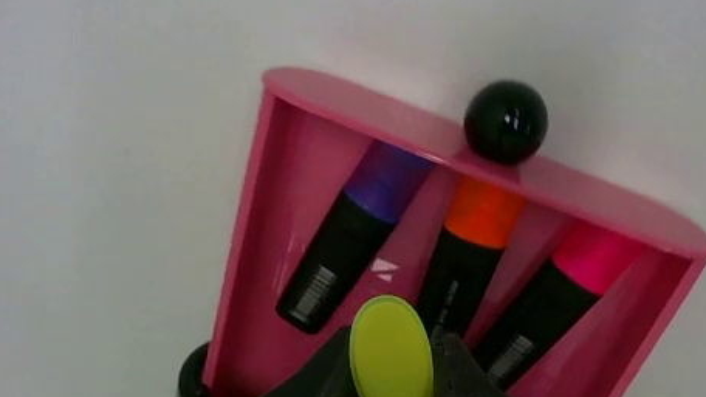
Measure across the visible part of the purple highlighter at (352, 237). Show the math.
Real size ~ 2.5 cm
Edge pixels: (324, 219), (375, 252)
Size in pixels = sqrt((375 - 324)**2 + (252 - 219)**2) = 61 px
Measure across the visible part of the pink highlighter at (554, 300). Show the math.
Real size ~ 2.6 cm
Edge pixels: (530, 279), (576, 320)
Size in pixels = sqrt((576 - 530)**2 + (320 - 279)**2) = 62 px
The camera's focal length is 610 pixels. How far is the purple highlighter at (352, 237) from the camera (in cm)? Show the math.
Depth = focal length * real size / size in pixels = 610 * 2.5 / 61 = 25.0 cm
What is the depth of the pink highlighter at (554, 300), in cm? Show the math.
Depth = focal length * real size / size in pixels = 610 * 2.6 / 62 = 25.6 cm
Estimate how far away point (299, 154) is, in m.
0.256
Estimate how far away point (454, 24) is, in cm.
22.9
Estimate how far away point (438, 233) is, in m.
0.267
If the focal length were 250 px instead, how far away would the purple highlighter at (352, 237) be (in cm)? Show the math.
Depth = focal length * real size / size in pixels = 250 * 2.5 / 61 = 10.2 cm
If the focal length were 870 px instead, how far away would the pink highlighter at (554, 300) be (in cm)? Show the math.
Depth = focal length * real size / size in pixels = 870 * 2.6 / 62 = 36.5 cm
